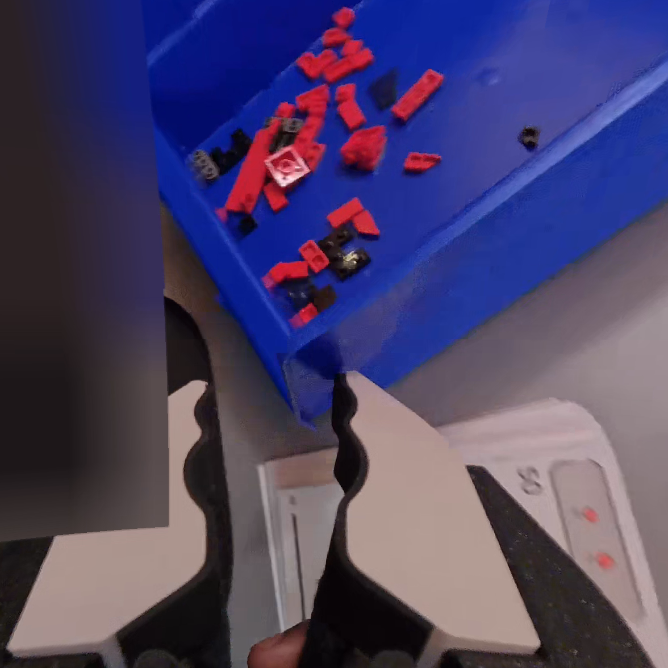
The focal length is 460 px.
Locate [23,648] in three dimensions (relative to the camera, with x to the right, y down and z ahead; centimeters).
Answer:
(-4.2, 4.2, 5.0)

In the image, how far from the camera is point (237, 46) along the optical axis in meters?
0.254

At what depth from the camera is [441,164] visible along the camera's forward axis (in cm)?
23.3

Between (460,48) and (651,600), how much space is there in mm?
247

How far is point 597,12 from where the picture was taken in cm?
24.3

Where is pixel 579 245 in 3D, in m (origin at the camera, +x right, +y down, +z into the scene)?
(0.079, -0.026, 0.172)

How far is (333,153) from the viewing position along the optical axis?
0.828 feet

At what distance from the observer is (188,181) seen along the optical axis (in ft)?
0.675

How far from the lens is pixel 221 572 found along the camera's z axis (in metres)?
0.175

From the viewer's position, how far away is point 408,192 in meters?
0.232

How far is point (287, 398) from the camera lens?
0.509 feet

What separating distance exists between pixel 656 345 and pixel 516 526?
139mm

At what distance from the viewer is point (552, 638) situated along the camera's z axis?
60mm

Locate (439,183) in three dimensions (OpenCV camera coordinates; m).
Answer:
(0.044, -0.064, 0.230)
